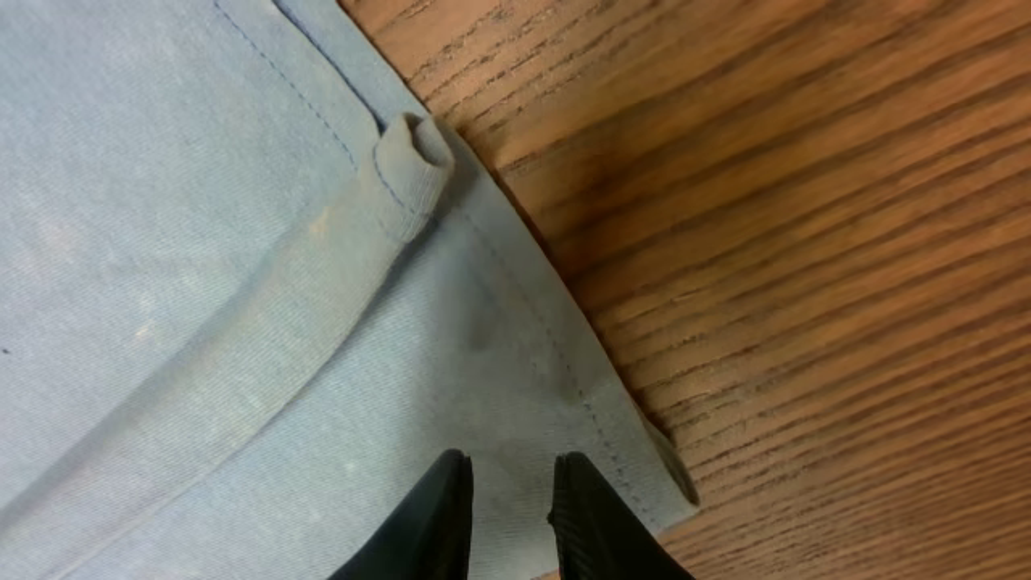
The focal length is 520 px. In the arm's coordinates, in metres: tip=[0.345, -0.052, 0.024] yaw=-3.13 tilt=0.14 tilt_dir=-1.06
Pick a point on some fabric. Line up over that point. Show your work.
Fabric: at (292, 319)
Where the gripper would land: (519, 398)
Offset right in the image ≈ -0.052 m
Offset up in the image ≈ 0.019 m
Image right, in the arm's axes = (cos(yaw), sin(yaw)) = (cos(-3.13), sin(-3.13)) = (-1.000, -0.012)
Image up, in the arm's axes = (-sin(yaw), cos(yaw)) = (0.012, -1.000)
Move = offset right · image right + offset up · image up = -0.052 · (-1.000, -0.012) + 0.019 · (0.012, -1.000) = (0.052, -0.018) m
Goal = tip + move = (0.345, -0.052) + (0.052, -0.018) = (0.397, -0.070) m
Length of the move = √(0.052² + (-0.018)²) = 0.055 m
Lined up already (within 0.02 m)? 0.055 ≥ 0.02, so no
